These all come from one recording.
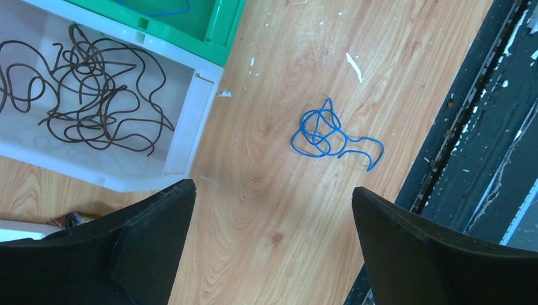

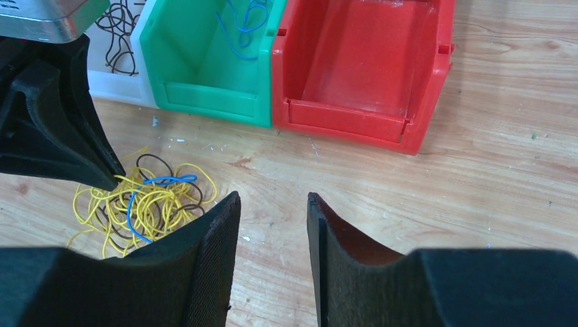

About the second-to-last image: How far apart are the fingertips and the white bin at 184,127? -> Approx. 5.1 inches
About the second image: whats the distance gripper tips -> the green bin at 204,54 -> Approx. 9.4 inches
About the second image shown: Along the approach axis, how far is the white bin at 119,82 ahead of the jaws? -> Approx. 6.5 inches
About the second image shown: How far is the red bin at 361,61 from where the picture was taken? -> Approx. 11.2 inches
